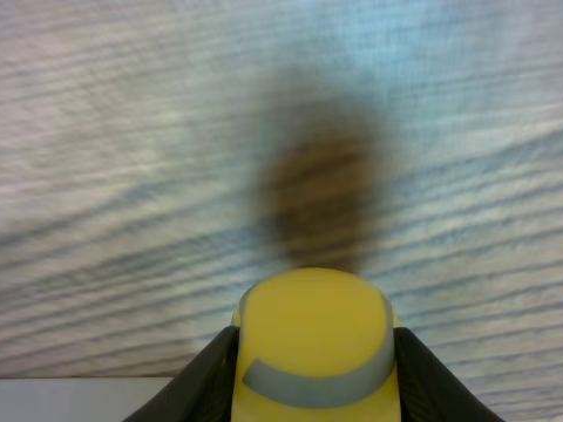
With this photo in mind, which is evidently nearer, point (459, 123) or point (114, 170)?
point (459, 123)

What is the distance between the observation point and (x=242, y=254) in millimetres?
150

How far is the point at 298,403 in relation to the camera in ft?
0.253

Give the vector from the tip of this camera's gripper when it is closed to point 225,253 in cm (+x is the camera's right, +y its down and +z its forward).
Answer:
(-2.9, -1.8, 5.6)

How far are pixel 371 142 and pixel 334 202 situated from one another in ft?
0.083

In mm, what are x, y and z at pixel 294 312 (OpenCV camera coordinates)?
(3, 23, 87)

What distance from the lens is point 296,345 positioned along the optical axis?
0.266ft

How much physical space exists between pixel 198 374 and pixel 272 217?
0.265 feet

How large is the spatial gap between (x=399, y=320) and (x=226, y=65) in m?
0.116

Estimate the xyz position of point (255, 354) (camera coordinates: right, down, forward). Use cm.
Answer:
(-0.5, 3.1, 8.2)

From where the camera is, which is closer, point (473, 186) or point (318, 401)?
point (318, 401)

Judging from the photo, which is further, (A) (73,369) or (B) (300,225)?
(A) (73,369)

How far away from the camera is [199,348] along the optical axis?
163 mm

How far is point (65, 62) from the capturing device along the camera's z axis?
0.468 feet

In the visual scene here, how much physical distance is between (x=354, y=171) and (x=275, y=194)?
31 millimetres

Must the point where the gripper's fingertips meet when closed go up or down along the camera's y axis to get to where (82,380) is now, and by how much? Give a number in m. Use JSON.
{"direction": "down", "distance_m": 0.040}

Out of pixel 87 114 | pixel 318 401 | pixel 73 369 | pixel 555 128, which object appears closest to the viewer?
pixel 318 401

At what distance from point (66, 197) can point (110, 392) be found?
3.45 inches

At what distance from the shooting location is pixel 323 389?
3.04 inches

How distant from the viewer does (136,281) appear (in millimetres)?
159

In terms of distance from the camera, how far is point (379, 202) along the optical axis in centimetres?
13.8

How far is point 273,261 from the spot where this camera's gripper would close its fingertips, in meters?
0.057

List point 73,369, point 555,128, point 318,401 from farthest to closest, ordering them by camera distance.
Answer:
1. point 73,369
2. point 555,128
3. point 318,401

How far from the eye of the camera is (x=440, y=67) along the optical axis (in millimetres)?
124

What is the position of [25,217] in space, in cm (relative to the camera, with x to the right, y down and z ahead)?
(-10.2, 0.3, 16.0)

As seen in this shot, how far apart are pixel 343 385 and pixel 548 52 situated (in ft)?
0.404

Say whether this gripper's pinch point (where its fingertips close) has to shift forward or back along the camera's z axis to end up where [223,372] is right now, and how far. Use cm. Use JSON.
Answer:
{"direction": "back", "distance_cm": 1.9}
